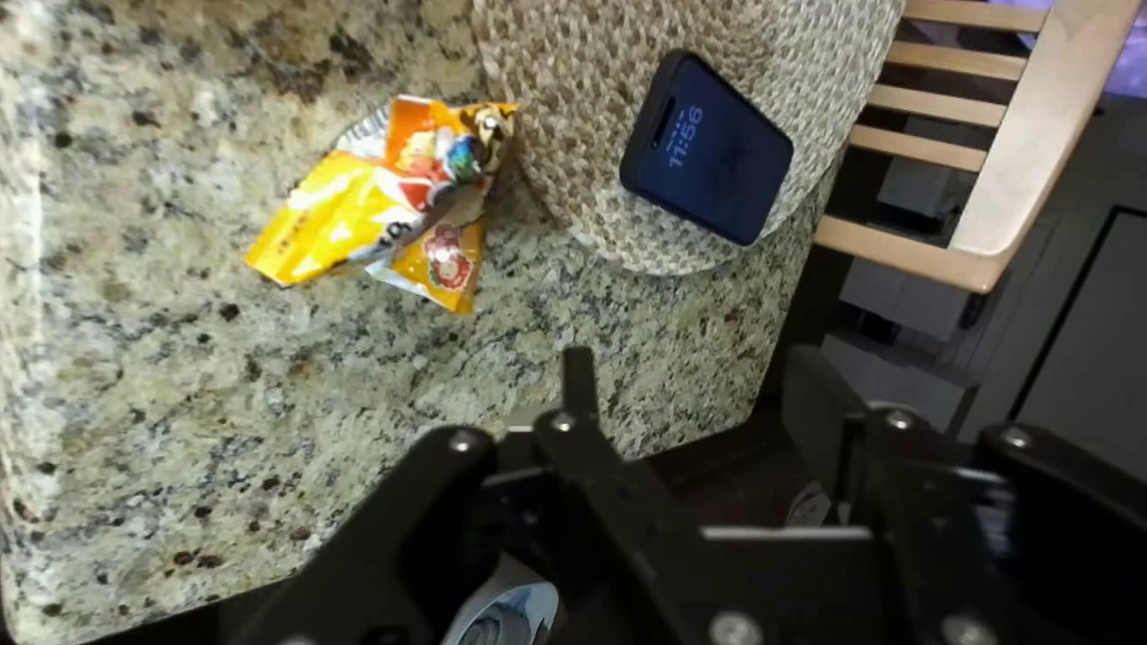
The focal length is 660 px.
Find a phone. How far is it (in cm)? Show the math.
Location: (708, 152)
Endpoints: (678, 216), (737, 91)
Apparent span = sqrt((737 - 678)^2 + (216 - 91)^2) = 138 px
Real span ≈ 7.3 cm
Depth = focal length * real span / apparent span = 660 * 7.3 / 138 = 34.9 cm
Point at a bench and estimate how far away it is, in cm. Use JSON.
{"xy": [180, 386], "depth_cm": 22.7}
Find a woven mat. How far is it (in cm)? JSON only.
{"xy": [573, 117], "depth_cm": 29.8}
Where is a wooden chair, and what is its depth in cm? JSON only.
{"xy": [1030, 152], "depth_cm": 61.6}
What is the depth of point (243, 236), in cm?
22.3
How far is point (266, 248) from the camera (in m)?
0.201
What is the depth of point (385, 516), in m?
0.097
